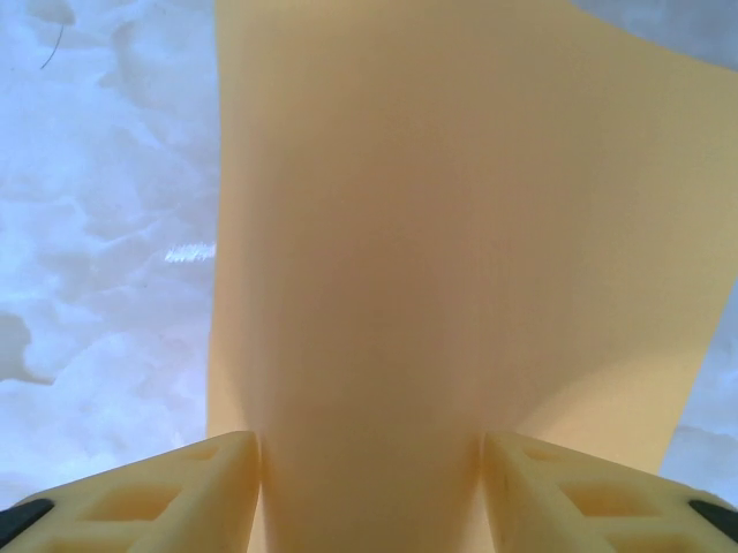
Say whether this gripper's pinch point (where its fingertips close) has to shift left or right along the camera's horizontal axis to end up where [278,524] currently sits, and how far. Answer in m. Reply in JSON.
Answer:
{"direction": "left", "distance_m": 0.024}

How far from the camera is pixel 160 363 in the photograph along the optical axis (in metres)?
0.136

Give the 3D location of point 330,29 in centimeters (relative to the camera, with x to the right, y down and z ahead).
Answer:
(-1.0, -6.3, 11.2)

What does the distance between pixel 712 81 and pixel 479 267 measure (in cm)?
6.8

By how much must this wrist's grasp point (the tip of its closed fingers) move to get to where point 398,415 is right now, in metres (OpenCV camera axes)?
(0.007, 0.001, 0.028)

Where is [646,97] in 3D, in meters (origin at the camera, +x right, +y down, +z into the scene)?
(0.066, -0.044, 0.107)

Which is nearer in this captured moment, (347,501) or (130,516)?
(130,516)

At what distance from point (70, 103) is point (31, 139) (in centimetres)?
1.7

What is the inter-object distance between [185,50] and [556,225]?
0.106 metres

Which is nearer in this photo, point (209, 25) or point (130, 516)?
point (130, 516)

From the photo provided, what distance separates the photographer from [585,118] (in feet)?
0.358

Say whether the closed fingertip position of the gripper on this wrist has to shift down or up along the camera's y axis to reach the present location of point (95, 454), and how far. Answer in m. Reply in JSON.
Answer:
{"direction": "down", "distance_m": 0.021}

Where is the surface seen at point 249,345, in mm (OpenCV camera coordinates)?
(-34, 18, 127)

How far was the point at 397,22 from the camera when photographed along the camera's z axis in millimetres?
110

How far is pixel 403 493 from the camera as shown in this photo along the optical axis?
121mm

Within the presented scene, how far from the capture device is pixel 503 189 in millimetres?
114

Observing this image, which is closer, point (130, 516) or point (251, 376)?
point (130, 516)

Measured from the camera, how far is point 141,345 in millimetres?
136

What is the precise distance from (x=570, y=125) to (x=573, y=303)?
0.146ft

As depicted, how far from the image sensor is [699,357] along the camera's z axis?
11.6 centimetres

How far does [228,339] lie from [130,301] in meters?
0.032

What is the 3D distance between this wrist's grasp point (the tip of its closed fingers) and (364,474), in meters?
0.033

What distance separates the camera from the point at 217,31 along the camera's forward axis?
11.5 cm

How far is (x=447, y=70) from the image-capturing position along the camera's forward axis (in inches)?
4.37

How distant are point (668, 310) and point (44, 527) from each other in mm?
133
